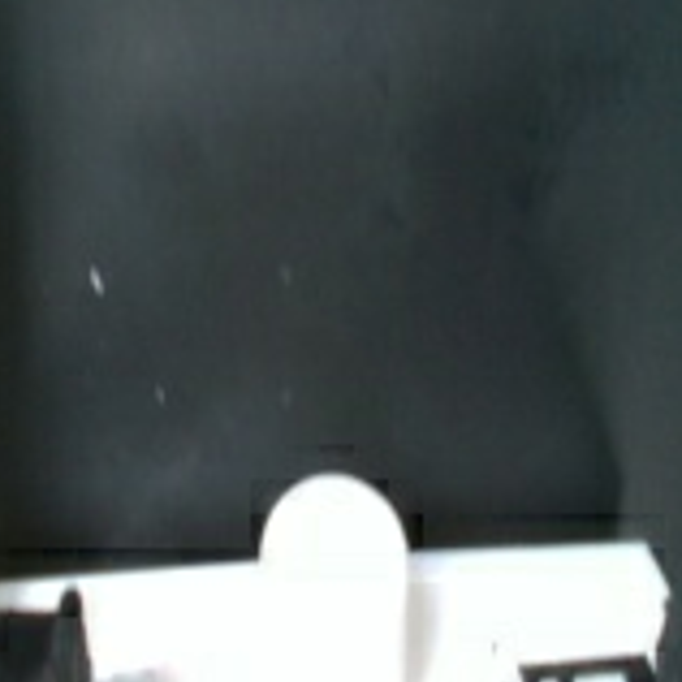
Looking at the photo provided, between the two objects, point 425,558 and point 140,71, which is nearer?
point 140,71

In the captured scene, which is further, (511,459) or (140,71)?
(511,459)

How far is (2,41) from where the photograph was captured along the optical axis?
0.312 feet

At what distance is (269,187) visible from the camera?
0.10m

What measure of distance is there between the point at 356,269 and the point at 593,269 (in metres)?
0.04

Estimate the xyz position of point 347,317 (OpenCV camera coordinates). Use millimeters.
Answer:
(1, -2, 110)

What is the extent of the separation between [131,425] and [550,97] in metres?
0.07

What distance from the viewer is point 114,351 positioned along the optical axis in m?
0.11

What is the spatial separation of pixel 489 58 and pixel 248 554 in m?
0.06

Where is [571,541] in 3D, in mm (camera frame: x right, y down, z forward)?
(41, 20, 124)

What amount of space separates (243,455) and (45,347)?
3.3 cm

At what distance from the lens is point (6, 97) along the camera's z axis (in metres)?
0.10

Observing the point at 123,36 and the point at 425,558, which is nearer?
the point at 123,36

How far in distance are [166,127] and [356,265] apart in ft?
0.10

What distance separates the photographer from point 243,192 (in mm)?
104

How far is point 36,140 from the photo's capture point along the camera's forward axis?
0.323 ft

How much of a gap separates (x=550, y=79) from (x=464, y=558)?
0.05 m

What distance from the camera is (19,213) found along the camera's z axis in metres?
0.10

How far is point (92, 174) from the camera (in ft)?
0.33

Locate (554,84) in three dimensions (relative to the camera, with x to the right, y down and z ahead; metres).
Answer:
(0.033, -0.022, 0.105)

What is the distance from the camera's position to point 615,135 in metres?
0.11
